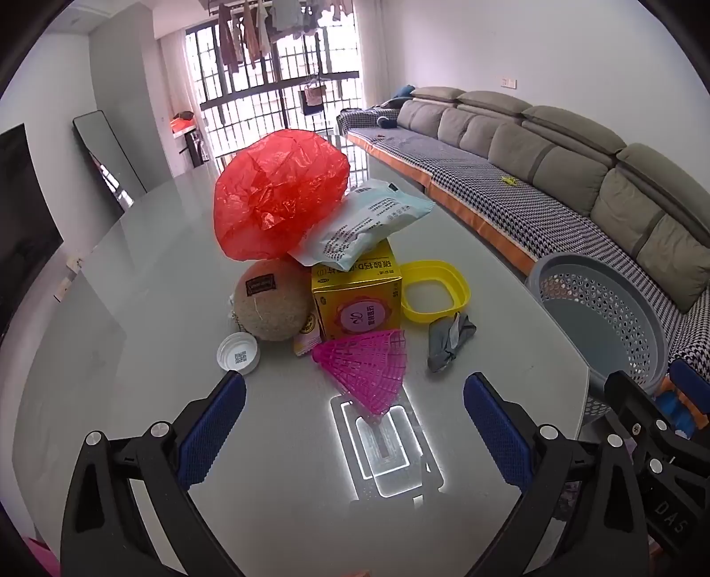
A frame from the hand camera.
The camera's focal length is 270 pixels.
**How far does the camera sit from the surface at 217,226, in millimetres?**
178 mm.

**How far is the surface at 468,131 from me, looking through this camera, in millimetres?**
1600 mm.

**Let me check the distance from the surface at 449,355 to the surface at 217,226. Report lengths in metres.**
0.207 m.

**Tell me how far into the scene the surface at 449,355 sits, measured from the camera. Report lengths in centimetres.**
21.2 cm.

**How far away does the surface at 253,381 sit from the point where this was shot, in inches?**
8.3 in.

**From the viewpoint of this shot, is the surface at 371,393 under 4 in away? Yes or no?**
No.

